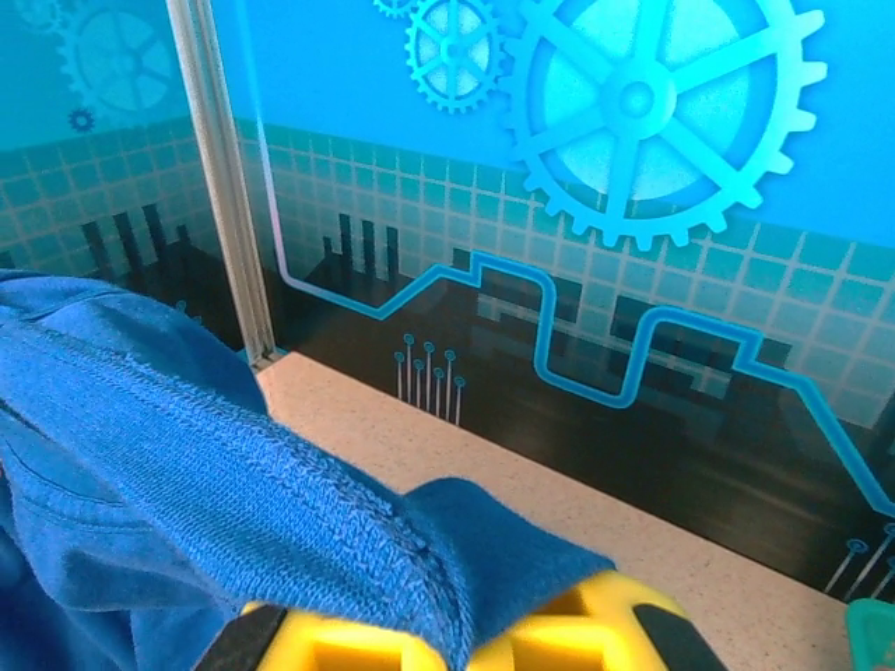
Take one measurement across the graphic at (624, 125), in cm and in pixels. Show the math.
True span ≈ 27.7 cm
Edge pixels: (508, 125), (813, 125)
Span in the image = 813 − 508 = 305 px
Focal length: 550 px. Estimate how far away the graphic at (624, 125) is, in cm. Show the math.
Distance = focal length × true span / span in the image = 550 × 27.7 / 305 = 50.0 cm
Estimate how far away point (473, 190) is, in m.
0.645
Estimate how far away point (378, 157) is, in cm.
70.1
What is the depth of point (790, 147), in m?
0.454
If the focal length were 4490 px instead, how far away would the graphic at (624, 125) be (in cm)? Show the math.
Distance = focal length × true span / span in the image = 4490 × 27.7 / 305 = 407.8 cm
